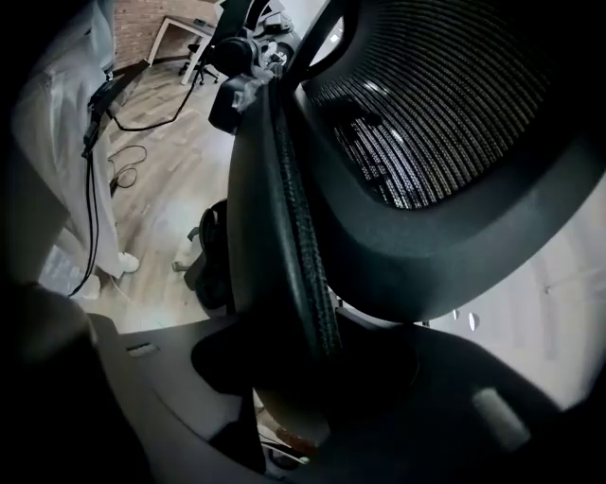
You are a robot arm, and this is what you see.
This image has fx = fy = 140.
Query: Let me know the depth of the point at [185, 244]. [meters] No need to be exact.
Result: 0.79 m
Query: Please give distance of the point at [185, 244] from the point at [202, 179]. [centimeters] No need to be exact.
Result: 58 cm
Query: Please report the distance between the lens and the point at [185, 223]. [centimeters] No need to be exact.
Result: 82 cm
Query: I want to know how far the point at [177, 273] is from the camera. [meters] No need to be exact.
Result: 0.70 m
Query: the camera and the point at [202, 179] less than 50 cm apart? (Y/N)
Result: N
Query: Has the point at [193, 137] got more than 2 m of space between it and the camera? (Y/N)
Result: N
